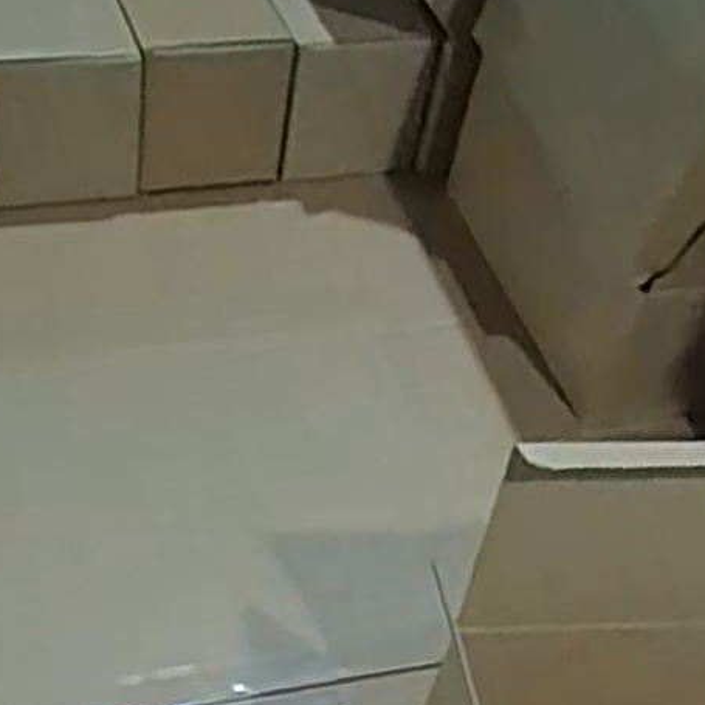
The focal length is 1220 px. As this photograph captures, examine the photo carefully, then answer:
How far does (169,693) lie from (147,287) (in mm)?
251

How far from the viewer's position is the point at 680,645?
1.554 ft

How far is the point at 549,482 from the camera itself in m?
0.399

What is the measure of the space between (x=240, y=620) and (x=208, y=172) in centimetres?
32.3

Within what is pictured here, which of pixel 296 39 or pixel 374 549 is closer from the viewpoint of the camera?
pixel 374 549

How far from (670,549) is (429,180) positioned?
427 mm

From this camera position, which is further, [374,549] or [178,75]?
[178,75]

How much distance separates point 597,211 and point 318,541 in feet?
0.665

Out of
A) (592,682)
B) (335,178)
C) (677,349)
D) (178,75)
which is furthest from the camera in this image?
(335,178)

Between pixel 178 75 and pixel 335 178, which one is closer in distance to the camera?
pixel 178 75

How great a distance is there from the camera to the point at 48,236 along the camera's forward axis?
2.275 feet

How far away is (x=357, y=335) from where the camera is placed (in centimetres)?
68.8

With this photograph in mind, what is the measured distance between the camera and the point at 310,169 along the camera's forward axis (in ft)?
2.604

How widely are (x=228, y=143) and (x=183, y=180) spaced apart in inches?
1.41

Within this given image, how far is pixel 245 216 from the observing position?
2.449 feet

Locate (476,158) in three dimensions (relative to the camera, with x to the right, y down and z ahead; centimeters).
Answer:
(7.0, -11.1, 72.3)

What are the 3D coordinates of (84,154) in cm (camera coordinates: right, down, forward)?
(-15.9, -11.7, 72.0)

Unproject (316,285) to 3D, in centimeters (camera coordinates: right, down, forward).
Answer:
(-2.1, -3.8, 70.6)

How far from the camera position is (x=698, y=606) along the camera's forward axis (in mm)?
459

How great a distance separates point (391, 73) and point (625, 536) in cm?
41.5

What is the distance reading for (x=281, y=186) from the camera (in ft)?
2.597

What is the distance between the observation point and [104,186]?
0.734 meters

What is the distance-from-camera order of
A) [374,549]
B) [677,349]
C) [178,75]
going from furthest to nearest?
[178,75], [677,349], [374,549]
